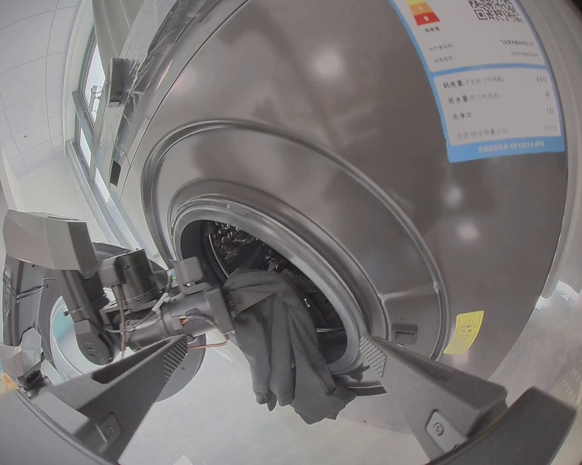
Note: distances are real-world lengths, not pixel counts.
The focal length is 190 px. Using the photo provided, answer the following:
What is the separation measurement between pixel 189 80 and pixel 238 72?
0.144ft

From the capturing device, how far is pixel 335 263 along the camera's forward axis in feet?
0.454

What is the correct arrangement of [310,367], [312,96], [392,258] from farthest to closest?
[310,367] → [392,258] → [312,96]

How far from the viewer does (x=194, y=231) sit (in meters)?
0.262

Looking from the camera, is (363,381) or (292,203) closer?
(292,203)

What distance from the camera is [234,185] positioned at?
146mm

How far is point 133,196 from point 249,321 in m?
0.283

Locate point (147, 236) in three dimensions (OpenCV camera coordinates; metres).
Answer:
(-0.295, 0.005, 0.325)

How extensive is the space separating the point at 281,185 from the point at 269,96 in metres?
0.055

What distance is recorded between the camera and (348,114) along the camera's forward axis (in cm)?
7.7

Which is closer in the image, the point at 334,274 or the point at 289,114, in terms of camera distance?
the point at 289,114

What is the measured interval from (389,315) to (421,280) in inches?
1.85

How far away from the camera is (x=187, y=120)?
119mm

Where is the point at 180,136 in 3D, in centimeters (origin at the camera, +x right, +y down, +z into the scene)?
(-9.2, -8.4, 13.5)

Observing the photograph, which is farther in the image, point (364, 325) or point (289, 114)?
point (364, 325)

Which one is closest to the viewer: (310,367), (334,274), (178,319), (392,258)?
(392,258)

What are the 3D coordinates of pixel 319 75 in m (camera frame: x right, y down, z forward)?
(0.014, -0.071, 0.071)

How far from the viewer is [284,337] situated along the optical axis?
21.7 cm

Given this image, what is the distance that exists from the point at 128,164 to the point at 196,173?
0.497 ft

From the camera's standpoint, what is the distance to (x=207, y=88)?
9.7cm

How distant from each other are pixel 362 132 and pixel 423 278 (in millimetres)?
91

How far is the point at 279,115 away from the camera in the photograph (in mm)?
91

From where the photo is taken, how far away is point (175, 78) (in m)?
0.099
